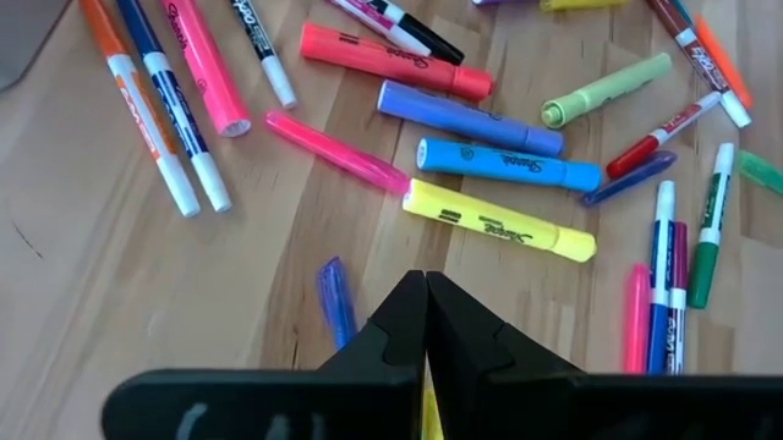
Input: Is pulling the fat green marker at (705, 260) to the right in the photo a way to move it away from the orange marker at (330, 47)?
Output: yes
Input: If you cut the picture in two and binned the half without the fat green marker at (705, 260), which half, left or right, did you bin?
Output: left
